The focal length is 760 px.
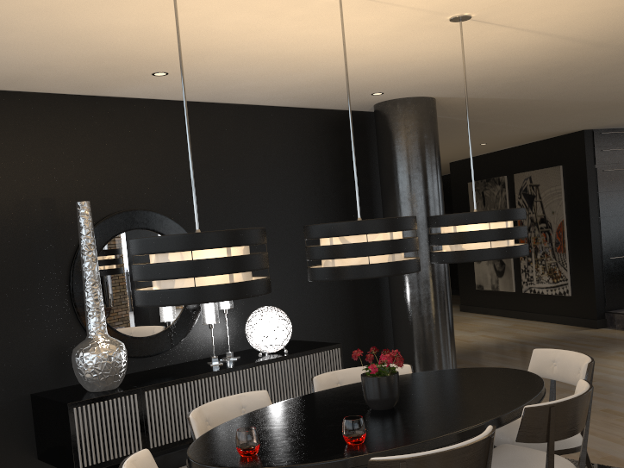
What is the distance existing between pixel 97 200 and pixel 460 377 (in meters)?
2.79

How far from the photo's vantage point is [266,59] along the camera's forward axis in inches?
188

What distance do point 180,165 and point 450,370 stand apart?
8.58 ft

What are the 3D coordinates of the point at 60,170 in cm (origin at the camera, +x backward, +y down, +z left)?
(-518, -43, 169)

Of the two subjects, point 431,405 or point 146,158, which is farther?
point 146,158

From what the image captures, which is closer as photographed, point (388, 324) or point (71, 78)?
point (71, 78)

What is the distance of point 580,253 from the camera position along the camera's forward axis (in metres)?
10.6

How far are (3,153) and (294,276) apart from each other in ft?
8.27

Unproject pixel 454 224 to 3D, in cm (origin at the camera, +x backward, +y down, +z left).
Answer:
(-399, -5, -75)

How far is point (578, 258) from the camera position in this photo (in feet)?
35.0

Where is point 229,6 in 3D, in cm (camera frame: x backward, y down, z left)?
(-366, -107, 39)

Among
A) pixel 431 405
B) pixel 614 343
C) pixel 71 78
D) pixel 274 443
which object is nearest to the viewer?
pixel 274 443

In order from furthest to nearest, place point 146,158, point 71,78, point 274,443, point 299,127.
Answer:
point 299,127 → point 146,158 → point 71,78 → point 274,443

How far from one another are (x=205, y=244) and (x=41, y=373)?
2.77m

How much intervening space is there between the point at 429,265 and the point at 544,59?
1.97m

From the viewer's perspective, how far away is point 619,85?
698cm

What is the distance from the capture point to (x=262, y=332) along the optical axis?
5.56 m

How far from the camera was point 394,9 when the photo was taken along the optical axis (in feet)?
12.9

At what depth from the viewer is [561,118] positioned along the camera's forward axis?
8.99m

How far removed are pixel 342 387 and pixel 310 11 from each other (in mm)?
2000

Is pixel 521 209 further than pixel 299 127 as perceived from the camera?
No

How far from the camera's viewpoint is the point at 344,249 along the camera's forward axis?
11.0 ft

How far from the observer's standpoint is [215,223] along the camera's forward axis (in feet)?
19.6
